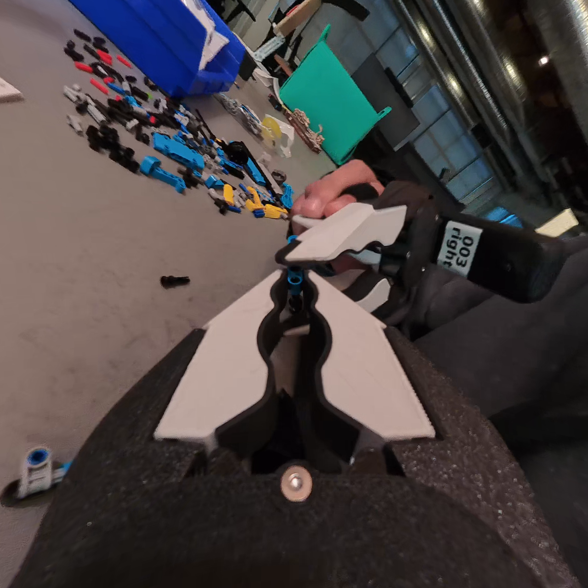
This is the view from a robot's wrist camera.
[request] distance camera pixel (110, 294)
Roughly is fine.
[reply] Estimated at 7 inches.
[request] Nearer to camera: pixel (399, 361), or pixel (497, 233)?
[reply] Looks like pixel (399, 361).
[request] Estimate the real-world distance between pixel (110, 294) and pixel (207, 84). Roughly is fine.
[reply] 16 inches or so.
